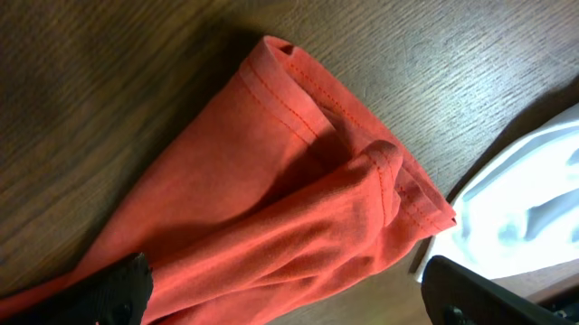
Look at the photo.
- what's the side-to-side gap from the fingers to the white garment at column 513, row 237
- It's 150 millimeters right.
- how far is the hand from the red cloth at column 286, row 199 at the finger tips
- approx 53 millimeters
- What forward distance along the tool axis separates the fingertips from the white garment?
- That'd be 84 millimeters.
